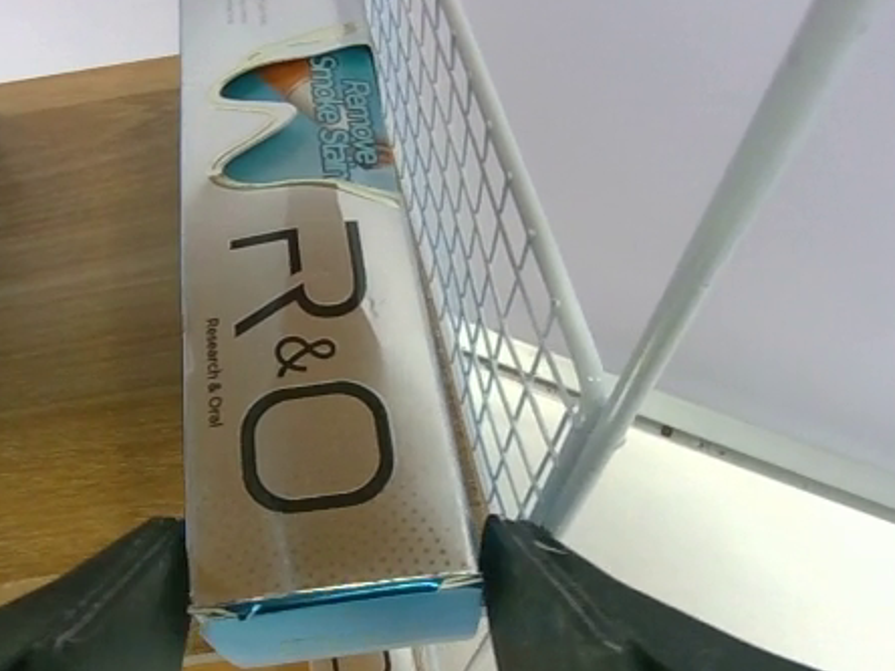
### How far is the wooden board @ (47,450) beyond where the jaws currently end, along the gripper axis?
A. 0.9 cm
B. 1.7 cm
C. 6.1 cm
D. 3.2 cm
D

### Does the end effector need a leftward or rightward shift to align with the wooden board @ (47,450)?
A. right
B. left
B

